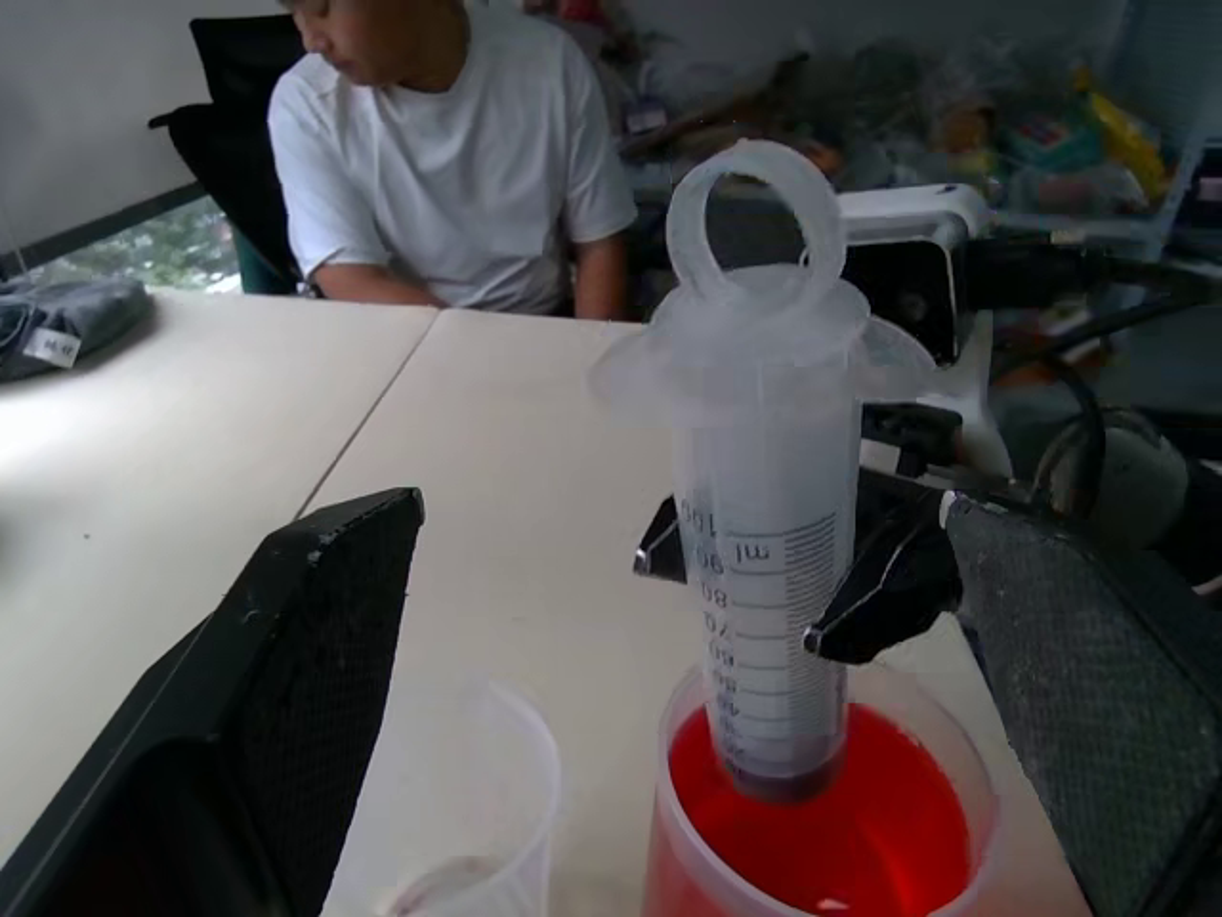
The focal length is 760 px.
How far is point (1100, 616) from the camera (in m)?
0.069
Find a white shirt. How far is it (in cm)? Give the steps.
Pixel: (451, 153)
Edge pixels: (289, 224), (608, 132)
Span in pixels = sqrt((608 - 289)**2 + (224 - 132)**2) = 332 px
Actual span ~ 40.7 cm
Distance from the camera = focal length * actual span / span in pixels = 760 * 40.7 / 332 = 93.2 cm
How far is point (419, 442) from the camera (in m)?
0.504
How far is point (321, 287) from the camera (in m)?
0.922
